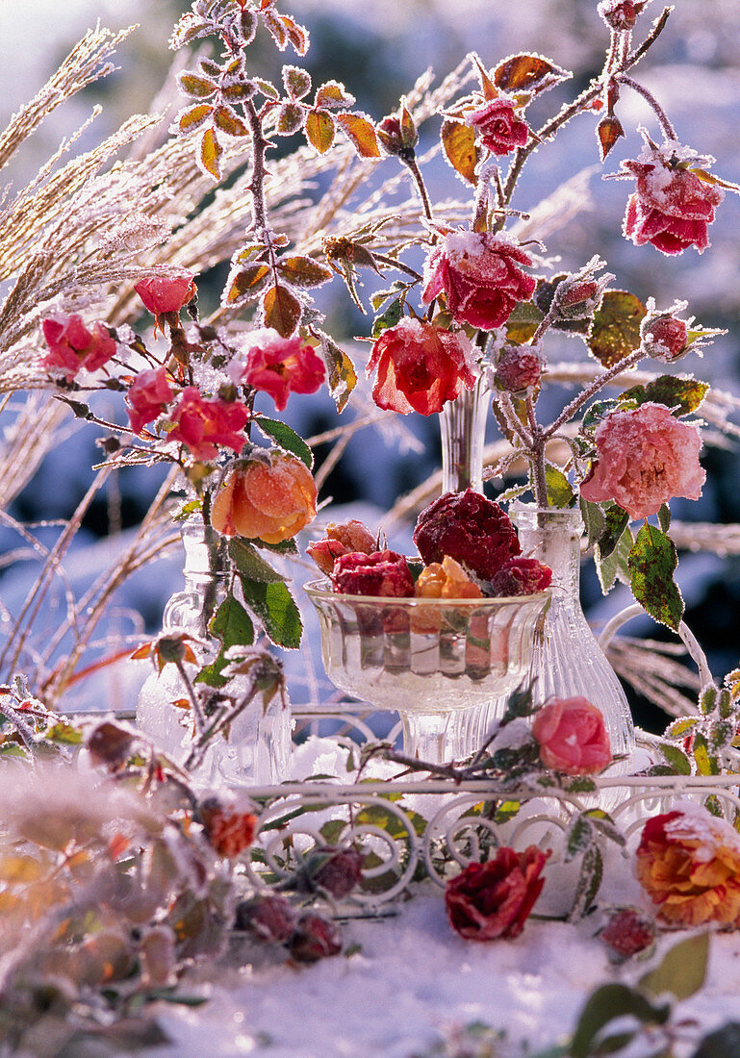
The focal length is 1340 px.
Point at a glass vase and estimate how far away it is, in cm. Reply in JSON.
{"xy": [571, 630], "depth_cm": 98.4}
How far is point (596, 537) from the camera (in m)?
0.96
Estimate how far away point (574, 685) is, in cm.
96.6
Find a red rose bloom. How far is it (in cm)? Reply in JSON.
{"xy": [478, 277], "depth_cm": 87.1}
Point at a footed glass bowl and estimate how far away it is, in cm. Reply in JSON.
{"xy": [425, 656], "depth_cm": 87.5}
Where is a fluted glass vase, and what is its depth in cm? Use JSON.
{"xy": [166, 688], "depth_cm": 95.7}
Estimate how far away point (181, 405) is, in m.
0.81
